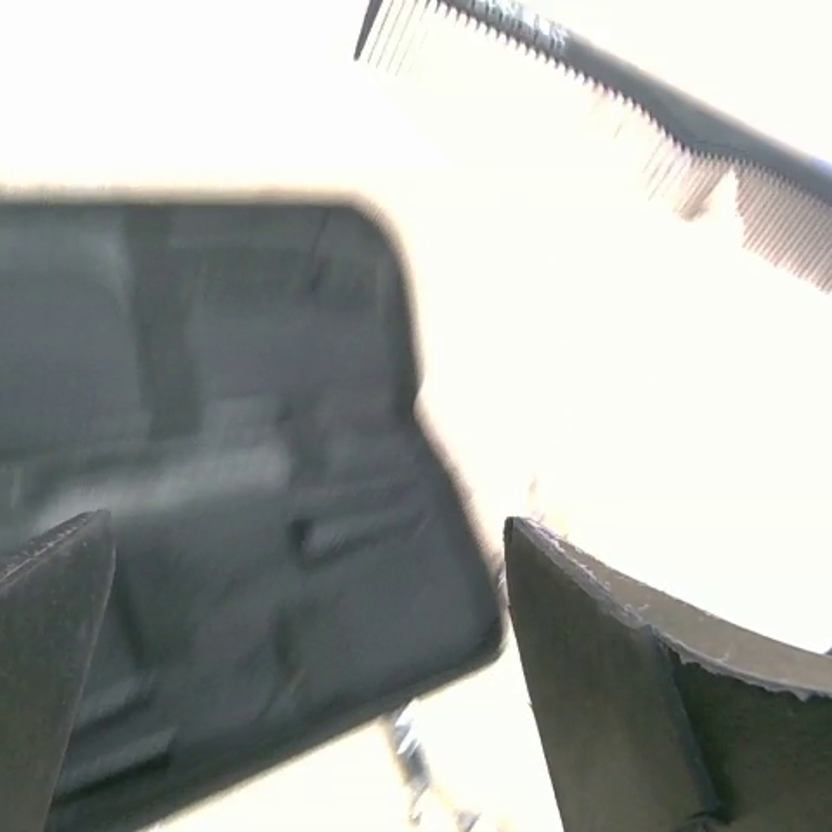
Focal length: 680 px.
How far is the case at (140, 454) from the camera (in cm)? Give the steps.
Actual size ≈ 20.7 cm
Edges: (94, 202), (202, 794)
Size in the image = √((202 − 94)² + (794 − 202)²) = 602 px
Distance from the camera = focal length × actual size ÷ size in the image = 680 × 20.7 ÷ 602 = 23.4 cm
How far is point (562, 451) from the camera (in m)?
0.351
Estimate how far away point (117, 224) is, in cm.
24.4
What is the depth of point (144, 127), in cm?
26.4
